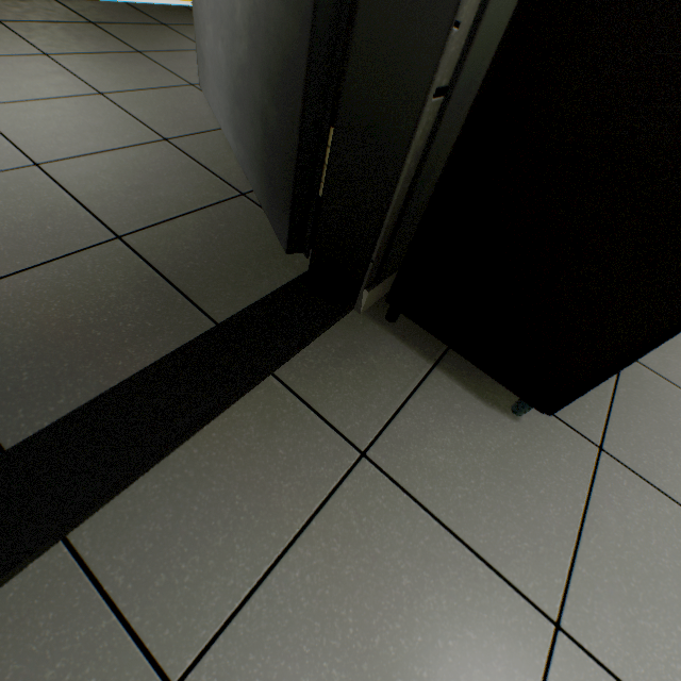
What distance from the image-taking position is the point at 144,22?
95.3 inches

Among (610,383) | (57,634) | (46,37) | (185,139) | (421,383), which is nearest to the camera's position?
(57,634)

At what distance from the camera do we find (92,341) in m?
0.84

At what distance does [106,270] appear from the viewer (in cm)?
99

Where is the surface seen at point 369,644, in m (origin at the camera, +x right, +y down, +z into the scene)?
(0.05, 0.54, 0.60)

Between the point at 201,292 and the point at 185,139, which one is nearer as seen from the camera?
the point at 201,292

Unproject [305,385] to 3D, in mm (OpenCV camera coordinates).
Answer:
(-91, 119, 895)

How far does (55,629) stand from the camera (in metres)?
0.53

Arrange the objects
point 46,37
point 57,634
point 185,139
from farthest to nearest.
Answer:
point 46,37, point 185,139, point 57,634

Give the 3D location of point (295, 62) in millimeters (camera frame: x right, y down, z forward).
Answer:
(-106, -654, 801)

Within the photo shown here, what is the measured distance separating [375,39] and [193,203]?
874 mm

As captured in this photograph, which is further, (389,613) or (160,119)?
(160,119)

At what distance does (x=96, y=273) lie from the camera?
0.97 meters

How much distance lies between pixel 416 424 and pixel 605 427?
617 millimetres

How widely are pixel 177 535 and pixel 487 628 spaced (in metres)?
0.62

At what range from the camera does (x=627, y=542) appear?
2.69 ft

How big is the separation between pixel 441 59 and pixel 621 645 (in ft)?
3.87

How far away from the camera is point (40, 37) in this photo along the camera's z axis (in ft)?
6.19

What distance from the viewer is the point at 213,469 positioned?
722 mm

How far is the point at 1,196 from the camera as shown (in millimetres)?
1081

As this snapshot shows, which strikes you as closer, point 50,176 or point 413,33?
point 413,33

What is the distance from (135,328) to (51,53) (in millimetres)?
1992

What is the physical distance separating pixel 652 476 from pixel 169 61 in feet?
10.0
